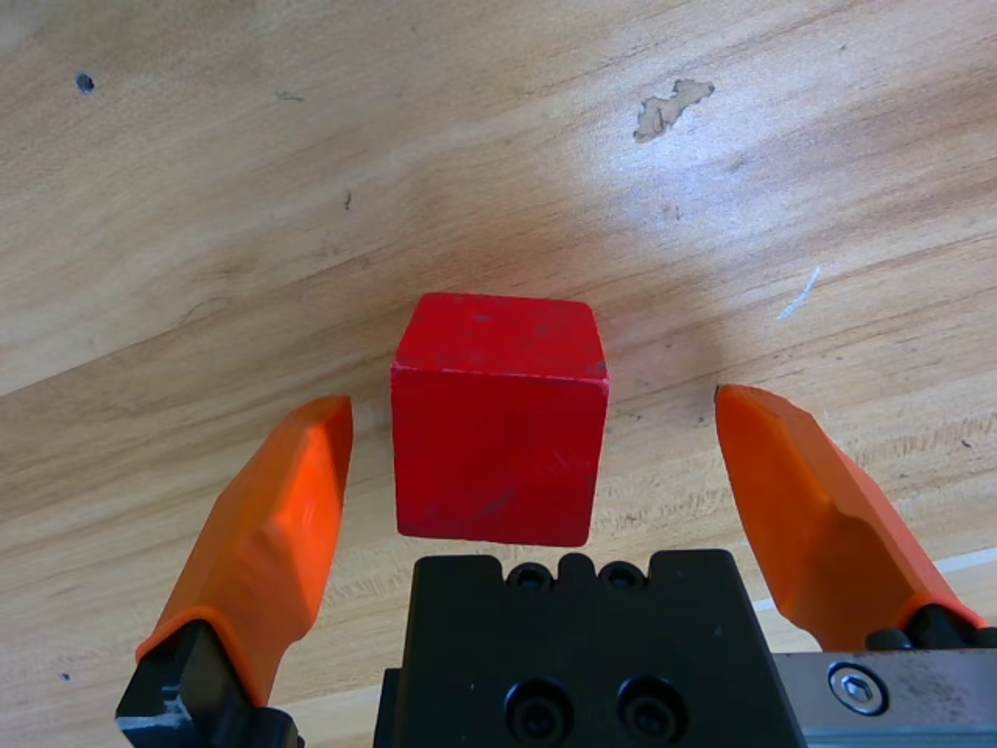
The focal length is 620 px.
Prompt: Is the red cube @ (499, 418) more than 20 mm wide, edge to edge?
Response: Yes

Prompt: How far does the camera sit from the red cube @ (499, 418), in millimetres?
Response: 109 mm

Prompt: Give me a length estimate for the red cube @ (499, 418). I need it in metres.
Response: 0.053 m

